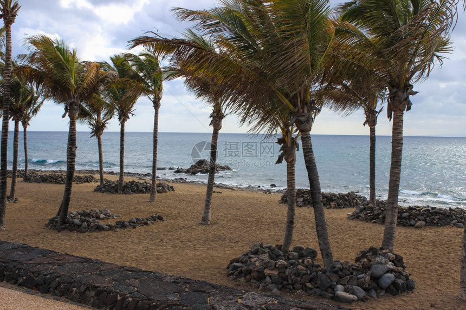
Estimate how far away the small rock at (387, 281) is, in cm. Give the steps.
Endpoints: (379, 286), (393, 274)
Physical size ≈ 31.8 cm
Size in the image = √((393 - 379)² + (286 - 274)²) = 18 px
Focal length ≈ 340 px
Depth = focal length · physical size / size in the image = 340 · 31.8 / 18 = 600.7 cm
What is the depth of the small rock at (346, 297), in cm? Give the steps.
Endpoints: (334, 294), (357, 300)
Physical size ≈ 38.9 cm
Size in the image = √((357 - 334)² + (300 - 294)²) = 24 px
Depth = focal length · physical size / size in the image = 340 · 38.9 / 24 = 551.1 cm
